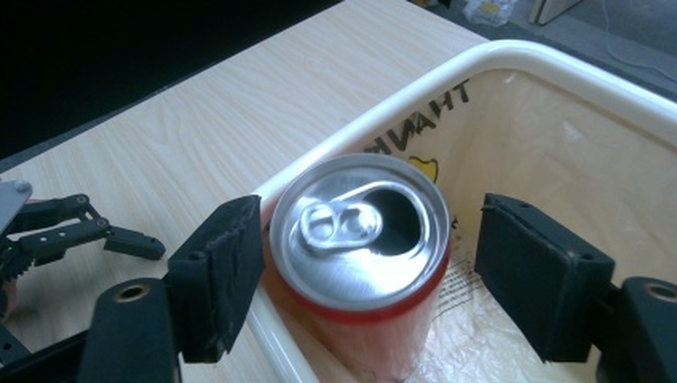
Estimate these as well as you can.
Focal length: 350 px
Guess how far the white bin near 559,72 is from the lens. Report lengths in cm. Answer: Around 14 cm.
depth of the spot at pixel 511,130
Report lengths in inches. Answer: The depth is 7 in.
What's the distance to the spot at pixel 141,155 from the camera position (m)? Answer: That's 0.35 m.
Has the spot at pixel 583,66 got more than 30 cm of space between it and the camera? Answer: Nope.
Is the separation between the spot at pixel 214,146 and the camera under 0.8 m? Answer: Yep.
